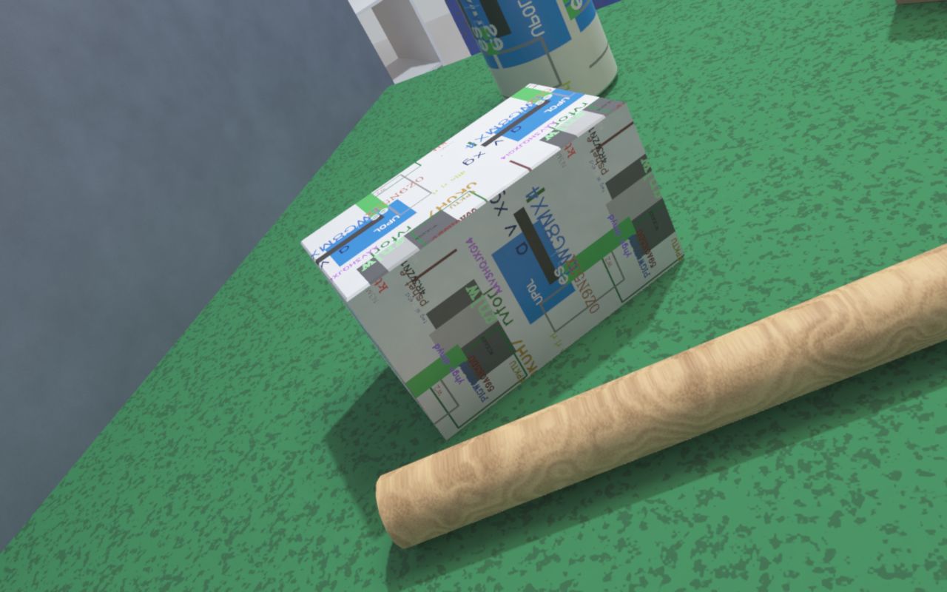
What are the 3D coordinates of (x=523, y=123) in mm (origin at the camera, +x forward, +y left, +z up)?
(290, -19, 67)

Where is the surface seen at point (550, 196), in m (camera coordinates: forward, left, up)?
(0.264, -0.027, 0.035)

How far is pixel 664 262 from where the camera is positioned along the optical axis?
29.6 centimetres

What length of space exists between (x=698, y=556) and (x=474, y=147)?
0.170 meters

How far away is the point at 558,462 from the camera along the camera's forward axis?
0.223 m

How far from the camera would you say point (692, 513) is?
21.1 cm

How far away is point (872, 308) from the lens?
0.676 ft

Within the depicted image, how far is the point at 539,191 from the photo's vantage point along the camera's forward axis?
26.1 cm

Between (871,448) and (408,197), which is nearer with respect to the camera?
(871,448)

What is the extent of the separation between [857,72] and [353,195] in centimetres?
32.2

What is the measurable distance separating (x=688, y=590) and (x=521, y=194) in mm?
135

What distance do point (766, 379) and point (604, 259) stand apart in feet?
0.289

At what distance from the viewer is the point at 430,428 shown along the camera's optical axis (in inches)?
11.51

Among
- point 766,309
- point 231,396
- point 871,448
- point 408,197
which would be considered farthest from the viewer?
point 231,396

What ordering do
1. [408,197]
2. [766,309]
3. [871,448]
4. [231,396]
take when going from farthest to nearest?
[231,396], [408,197], [766,309], [871,448]

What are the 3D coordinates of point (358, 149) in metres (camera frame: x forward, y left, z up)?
(0.605, 0.094, 0.119)

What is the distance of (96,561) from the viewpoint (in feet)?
1.073

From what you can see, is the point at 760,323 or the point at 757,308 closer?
the point at 760,323

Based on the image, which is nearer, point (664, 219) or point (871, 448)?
point (871, 448)

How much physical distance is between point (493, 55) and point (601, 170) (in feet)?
0.688

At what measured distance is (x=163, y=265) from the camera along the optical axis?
47.3 centimetres

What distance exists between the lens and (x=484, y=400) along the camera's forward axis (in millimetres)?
282
